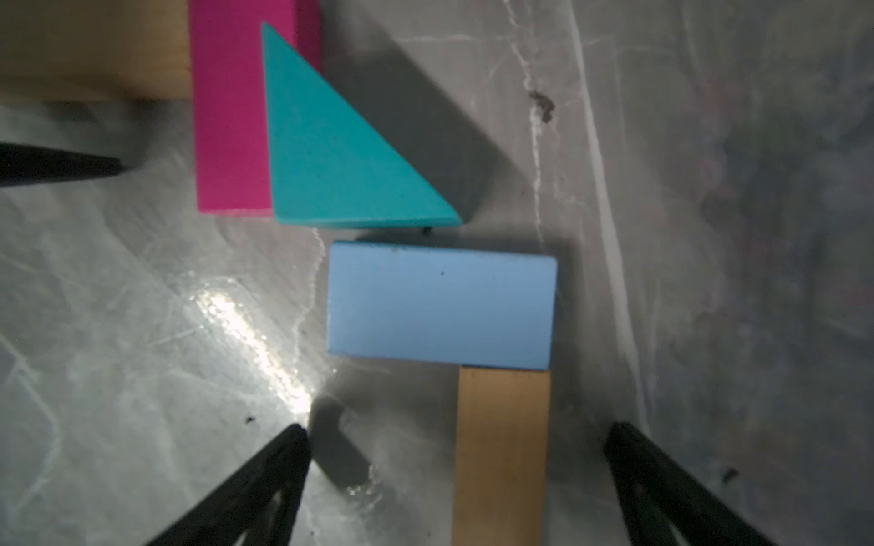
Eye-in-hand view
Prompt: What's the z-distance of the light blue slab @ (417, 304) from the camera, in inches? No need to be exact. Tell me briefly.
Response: The camera is separated from the light blue slab @ (417, 304) by 3 inches.

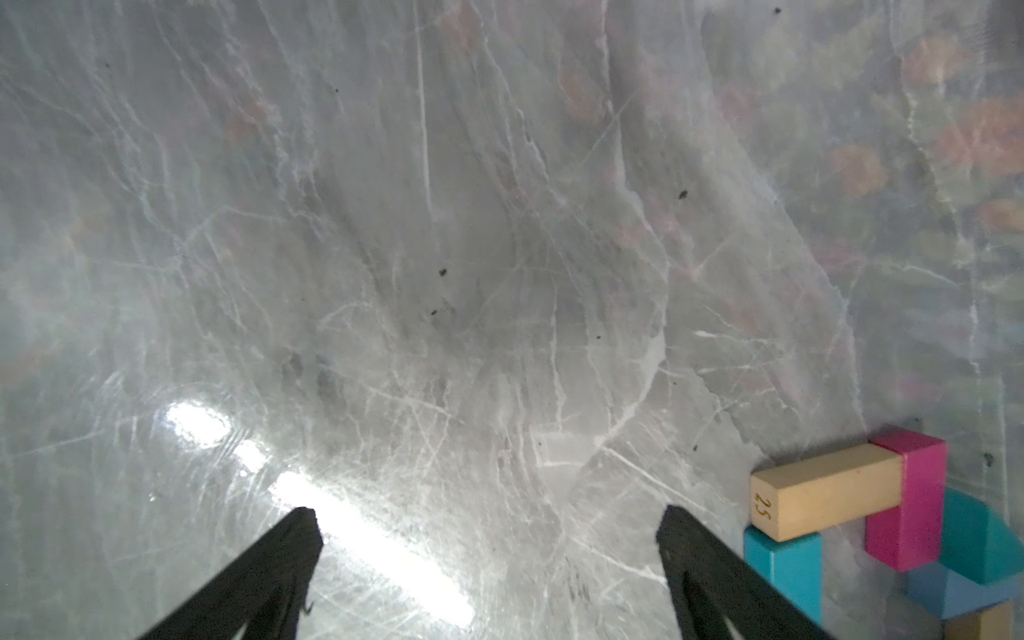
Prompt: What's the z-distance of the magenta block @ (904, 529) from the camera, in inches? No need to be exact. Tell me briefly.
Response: The camera is separated from the magenta block @ (904, 529) by 7 inches.

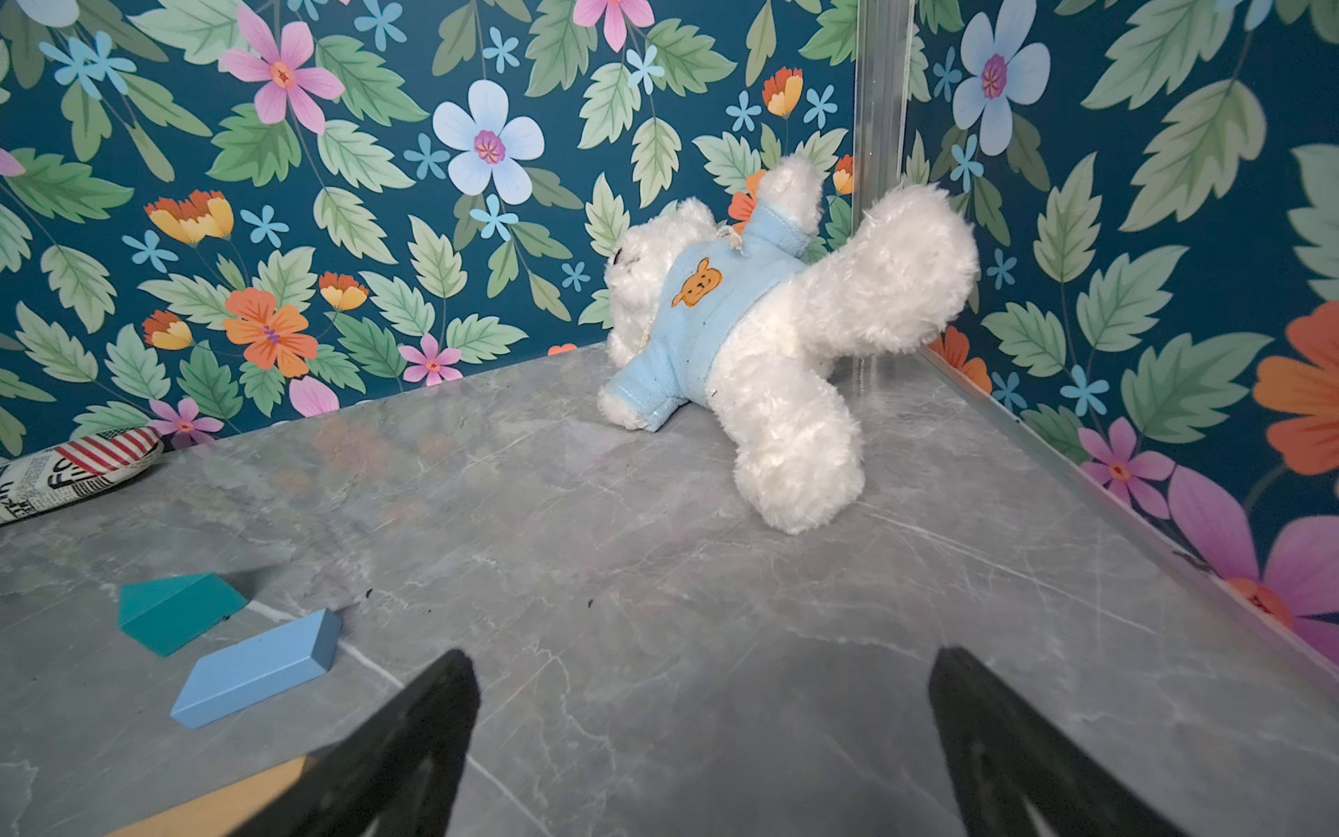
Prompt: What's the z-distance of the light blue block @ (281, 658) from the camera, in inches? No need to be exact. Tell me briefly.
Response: The camera is separated from the light blue block @ (281, 658) by 9 inches.

